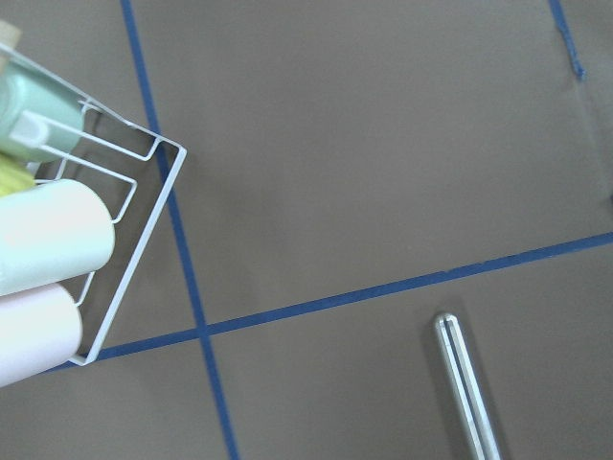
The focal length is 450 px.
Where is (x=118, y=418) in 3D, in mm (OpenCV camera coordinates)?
(-177, 174, 418)

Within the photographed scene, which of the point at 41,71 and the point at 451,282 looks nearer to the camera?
the point at 41,71

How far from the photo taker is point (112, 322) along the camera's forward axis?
16.65 inches

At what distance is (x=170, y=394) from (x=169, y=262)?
4.86 inches

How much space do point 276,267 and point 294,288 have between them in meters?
0.026

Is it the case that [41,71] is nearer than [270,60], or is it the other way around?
[41,71]

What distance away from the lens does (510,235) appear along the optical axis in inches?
16.00

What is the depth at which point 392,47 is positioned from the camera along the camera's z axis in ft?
1.386

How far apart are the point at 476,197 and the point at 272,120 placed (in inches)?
8.02

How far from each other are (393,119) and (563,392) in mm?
290

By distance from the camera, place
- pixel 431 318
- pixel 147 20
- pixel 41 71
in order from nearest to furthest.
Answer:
pixel 41 71 → pixel 431 318 → pixel 147 20

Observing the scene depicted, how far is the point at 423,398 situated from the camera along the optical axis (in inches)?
15.86

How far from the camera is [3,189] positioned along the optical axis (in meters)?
0.319

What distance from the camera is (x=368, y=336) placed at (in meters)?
0.409

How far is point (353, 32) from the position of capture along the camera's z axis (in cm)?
42.5

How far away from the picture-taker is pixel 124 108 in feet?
1.421

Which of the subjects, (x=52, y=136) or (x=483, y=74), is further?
(x=483, y=74)

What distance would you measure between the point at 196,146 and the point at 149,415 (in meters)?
0.257

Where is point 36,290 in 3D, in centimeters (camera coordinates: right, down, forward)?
(-19.3, 4.2, 31.8)

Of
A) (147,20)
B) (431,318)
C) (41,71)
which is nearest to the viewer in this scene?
(41,71)

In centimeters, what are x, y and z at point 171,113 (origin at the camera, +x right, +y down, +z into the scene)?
(-13.1, -11.5, 43.1)

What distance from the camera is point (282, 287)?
41.6 cm

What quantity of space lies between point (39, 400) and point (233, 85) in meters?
0.353
